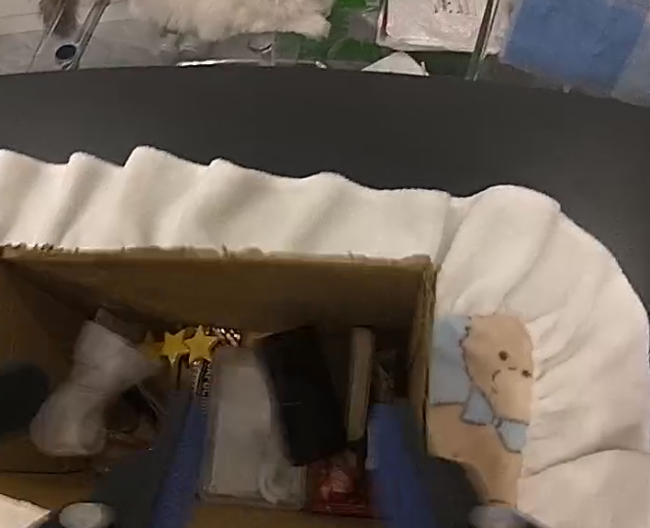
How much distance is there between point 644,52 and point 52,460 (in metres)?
0.62

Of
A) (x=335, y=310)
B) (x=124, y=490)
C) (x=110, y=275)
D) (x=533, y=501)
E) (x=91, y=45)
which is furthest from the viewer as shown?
(x=91, y=45)

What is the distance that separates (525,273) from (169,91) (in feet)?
0.96

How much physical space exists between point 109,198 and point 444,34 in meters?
0.94

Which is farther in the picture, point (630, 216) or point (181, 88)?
point (181, 88)

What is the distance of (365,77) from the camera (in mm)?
399

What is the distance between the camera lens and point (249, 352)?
1.038 feet

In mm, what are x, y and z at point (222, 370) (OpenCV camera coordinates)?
(-58, 61, 315)

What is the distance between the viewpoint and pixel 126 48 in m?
1.34

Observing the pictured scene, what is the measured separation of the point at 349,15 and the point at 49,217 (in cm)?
98.0

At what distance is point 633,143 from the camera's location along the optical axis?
0.36 m

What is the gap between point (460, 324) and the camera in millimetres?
318

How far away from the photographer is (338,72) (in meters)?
0.40

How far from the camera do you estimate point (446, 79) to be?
0.39 m

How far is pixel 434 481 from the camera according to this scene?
0.10 meters

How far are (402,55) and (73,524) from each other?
1.20 m

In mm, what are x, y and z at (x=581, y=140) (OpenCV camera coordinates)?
(183, -87, 366)

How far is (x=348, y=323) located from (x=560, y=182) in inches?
7.39

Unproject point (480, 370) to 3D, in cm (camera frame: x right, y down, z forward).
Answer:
(8.9, 6.0, 30.8)

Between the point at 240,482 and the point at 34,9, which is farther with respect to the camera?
the point at 34,9

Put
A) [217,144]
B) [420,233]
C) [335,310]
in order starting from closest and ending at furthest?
1. [335,310]
2. [420,233]
3. [217,144]

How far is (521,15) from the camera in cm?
51.3

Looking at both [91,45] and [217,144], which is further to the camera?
[91,45]
